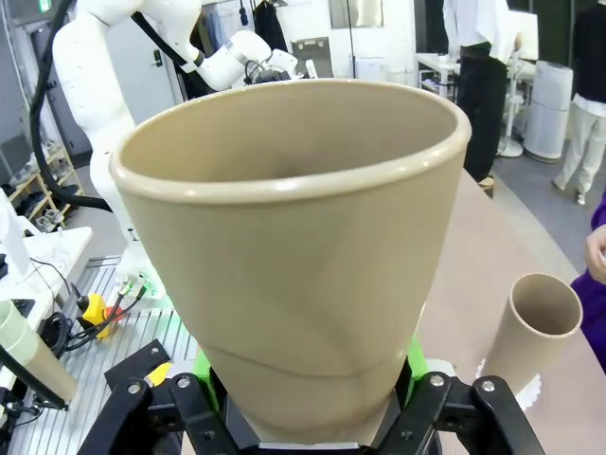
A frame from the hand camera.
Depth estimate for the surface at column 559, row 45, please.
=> around 285.4 cm
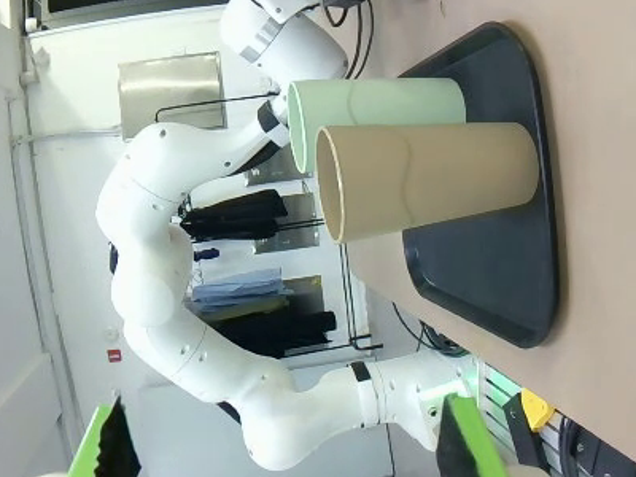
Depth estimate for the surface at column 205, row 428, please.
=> around 437.0 cm
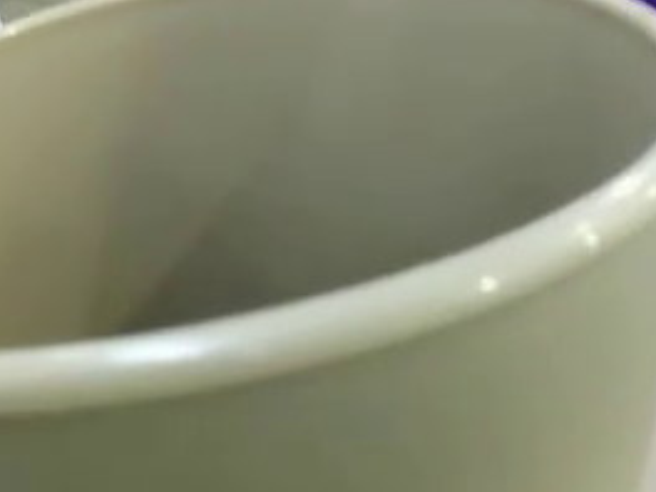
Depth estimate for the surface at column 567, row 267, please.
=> around 5.1 cm
